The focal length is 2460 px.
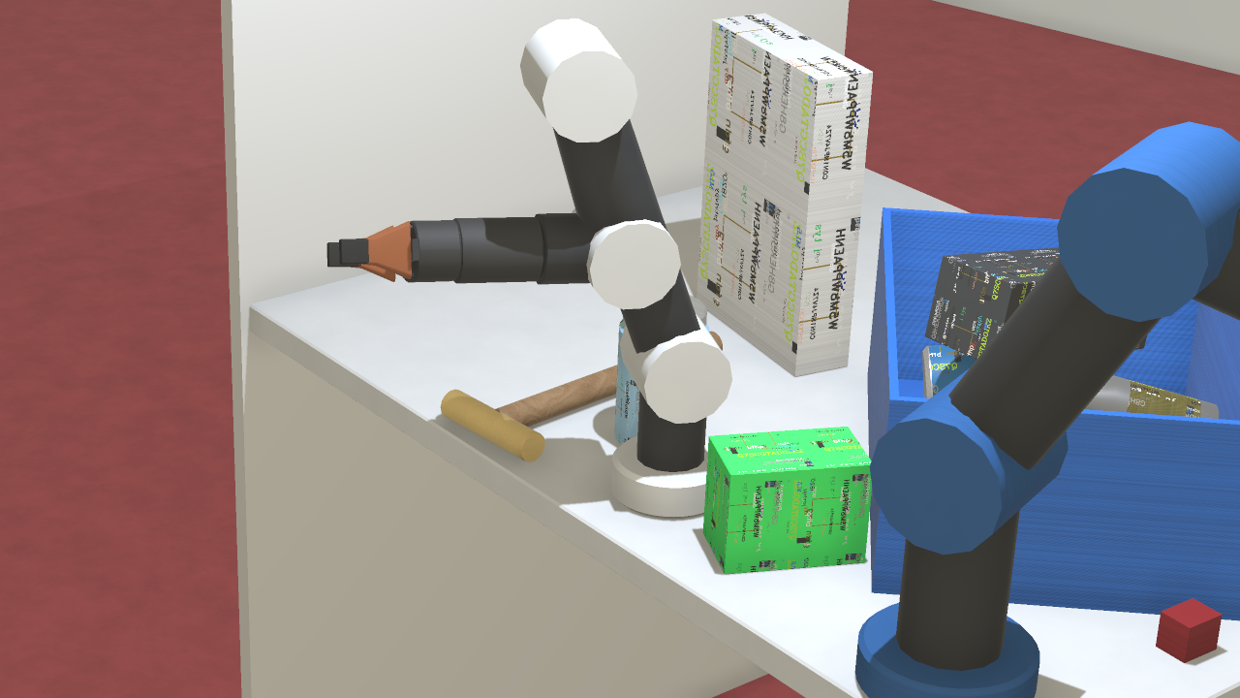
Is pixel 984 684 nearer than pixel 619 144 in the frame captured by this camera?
Yes

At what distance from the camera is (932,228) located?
7.320 ft

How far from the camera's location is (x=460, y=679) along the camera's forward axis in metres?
2.772

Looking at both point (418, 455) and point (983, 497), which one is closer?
point (983, 497)

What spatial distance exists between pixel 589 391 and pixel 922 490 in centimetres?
55.4

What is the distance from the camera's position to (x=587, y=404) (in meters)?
2.220

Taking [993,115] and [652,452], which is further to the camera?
[993,115]

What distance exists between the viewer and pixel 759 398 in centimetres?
225.3

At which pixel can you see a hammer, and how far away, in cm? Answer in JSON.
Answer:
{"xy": [530, 411], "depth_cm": 216.7}

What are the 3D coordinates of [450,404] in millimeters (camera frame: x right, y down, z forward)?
(-149, 49, 2172)

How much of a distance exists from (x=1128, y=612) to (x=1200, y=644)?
3.02 inches

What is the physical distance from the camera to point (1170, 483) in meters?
1.882

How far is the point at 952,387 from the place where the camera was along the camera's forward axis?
69.02 inches

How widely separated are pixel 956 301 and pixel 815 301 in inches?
11.50

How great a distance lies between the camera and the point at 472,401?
2165 millimetres

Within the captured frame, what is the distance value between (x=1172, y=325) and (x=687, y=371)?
523 millimetres

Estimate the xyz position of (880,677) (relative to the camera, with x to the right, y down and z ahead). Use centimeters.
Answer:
(18.8, 23.7, 178.1)

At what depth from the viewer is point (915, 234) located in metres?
2.235
